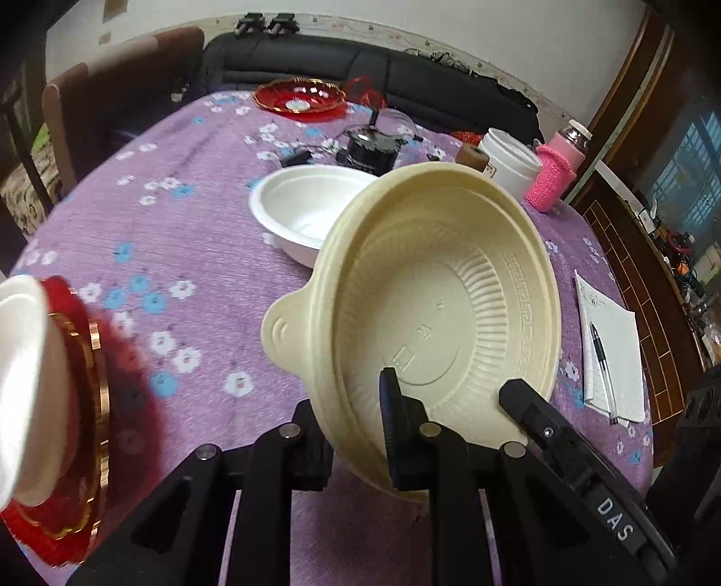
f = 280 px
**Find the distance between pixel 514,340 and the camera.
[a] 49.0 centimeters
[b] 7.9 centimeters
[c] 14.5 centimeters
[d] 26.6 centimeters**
[c]

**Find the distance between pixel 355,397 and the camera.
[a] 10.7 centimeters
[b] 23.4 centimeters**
[a]

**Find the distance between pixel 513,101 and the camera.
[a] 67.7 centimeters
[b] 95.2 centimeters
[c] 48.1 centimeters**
[b]

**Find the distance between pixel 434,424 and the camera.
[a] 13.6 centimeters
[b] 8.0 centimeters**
[b]

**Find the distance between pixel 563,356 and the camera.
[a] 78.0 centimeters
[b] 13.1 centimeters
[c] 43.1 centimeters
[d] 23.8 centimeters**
[d]

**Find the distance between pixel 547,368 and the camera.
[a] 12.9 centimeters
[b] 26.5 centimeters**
[a]

